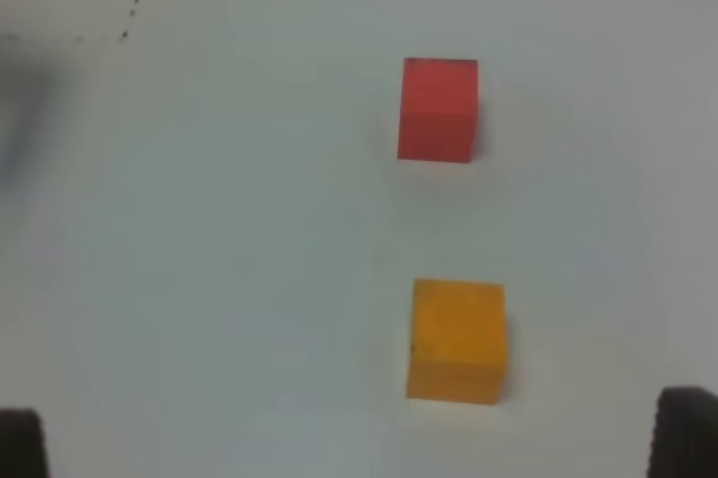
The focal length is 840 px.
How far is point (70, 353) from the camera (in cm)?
39.1
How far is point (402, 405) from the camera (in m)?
0.376
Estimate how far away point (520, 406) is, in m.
0.376
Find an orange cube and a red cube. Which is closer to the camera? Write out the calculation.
Orange cube: at (458, 339), depth ≈ 35.7 cm
Red cube: at (438, 106), depth ≈ 43.9 cm
Comparison: 35.7 < 43.9
Closer: orange cube
